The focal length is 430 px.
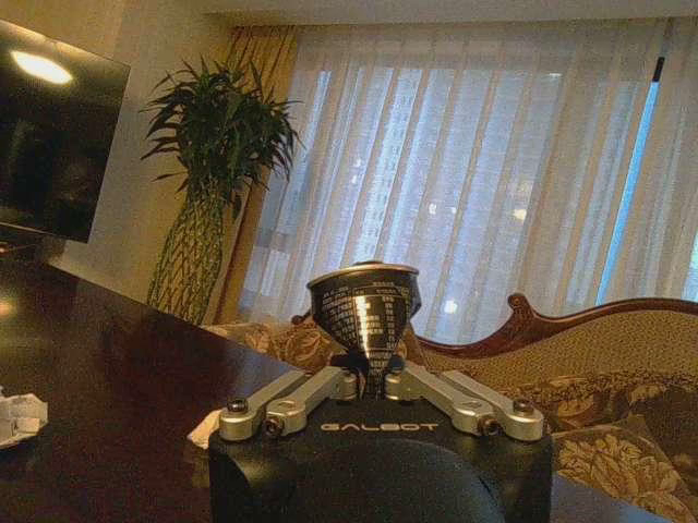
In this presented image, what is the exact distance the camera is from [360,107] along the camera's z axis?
262.4 cm

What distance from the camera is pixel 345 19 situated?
8.022 ft

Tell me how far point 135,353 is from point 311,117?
8.470 feet

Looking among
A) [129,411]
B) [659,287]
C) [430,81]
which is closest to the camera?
[129,411]

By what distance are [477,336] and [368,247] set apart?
785mm

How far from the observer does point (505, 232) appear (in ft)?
7.185

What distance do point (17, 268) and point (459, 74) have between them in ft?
7.648

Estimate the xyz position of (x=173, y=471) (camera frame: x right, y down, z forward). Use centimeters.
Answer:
(-9.4, 11.5, 23.5)

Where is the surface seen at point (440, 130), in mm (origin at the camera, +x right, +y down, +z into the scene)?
(539, -760, 2389)

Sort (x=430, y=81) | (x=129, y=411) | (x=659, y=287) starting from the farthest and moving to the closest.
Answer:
(x=430, y=81), (x=659, y=287), (x=129, y=411)

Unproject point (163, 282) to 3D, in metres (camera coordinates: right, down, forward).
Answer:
(-0.899, 0.088, 2.111)

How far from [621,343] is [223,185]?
1.770 meters

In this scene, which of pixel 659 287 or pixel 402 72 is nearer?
pixel 659 287

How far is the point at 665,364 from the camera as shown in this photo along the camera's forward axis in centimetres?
126.1

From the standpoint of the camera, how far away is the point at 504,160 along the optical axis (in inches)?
87.49

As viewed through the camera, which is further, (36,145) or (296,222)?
(296,222)

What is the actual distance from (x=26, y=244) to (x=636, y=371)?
9.061ft

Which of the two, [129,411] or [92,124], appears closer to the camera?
[129,411]

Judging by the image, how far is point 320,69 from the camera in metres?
2.777

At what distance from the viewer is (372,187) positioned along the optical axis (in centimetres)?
253.4

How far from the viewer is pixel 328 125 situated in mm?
2707

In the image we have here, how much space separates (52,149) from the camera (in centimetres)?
210.1

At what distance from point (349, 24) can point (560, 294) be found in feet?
6.363
